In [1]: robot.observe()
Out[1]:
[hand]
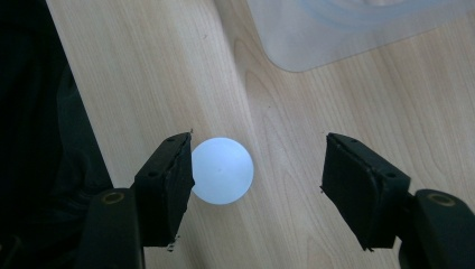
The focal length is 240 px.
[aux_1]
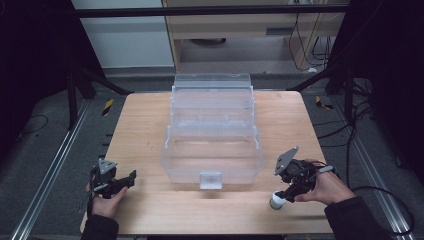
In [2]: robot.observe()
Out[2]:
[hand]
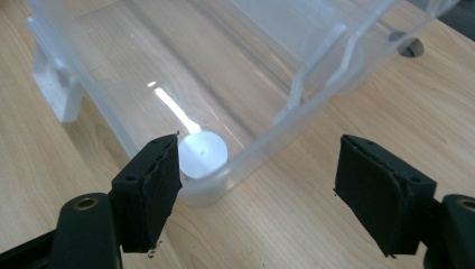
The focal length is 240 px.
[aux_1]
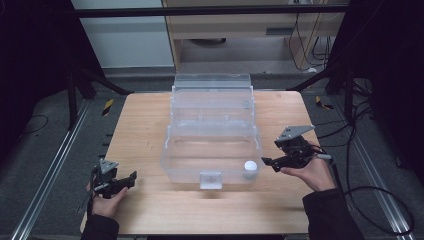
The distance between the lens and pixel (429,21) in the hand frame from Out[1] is 21.3 centimeters.
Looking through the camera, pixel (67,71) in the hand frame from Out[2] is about 17.2 centimeters away.
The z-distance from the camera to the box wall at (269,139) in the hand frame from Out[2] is 15.6 centimeters.
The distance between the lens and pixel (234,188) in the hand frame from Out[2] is 23.5 centimeters.
